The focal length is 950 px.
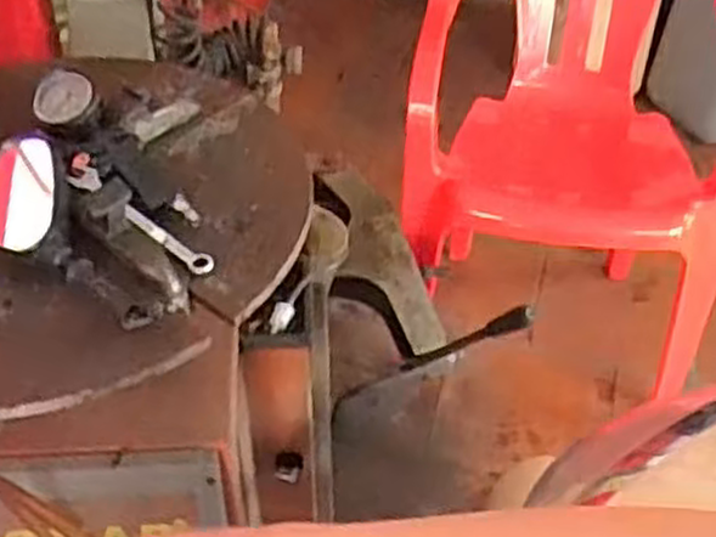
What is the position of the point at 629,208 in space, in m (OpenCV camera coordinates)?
(0.503, -0.112, 1.788)

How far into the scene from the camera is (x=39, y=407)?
754 mm

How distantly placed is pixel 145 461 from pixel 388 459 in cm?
80.5

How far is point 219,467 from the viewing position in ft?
3.188

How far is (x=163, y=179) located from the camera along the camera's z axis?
0.934 metres

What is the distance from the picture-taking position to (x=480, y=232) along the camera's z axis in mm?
1917

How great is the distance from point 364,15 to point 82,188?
1804mm

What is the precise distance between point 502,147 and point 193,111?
0.881 metres

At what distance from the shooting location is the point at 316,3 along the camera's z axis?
257.9 centimetres

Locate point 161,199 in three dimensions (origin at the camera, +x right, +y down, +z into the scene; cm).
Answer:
(-18.4, -6.4, 88.2)

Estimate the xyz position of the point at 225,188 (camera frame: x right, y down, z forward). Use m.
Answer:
(-0.131, -0.079, 0.936)

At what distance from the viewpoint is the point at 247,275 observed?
851mm

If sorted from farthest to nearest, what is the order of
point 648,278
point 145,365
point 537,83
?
point 648,278
point 537,83
point 145,365

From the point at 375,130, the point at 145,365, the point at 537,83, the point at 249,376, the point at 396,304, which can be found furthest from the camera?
the point at 375,130

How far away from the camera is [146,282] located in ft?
2.669

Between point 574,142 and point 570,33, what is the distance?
0.207 metres

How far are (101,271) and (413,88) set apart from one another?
0.735m

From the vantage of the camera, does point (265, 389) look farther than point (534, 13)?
No

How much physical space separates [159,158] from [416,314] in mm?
522

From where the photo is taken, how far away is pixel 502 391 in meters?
1.689

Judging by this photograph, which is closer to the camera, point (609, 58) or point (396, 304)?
point (396, 304)

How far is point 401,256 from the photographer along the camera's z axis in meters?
1.442
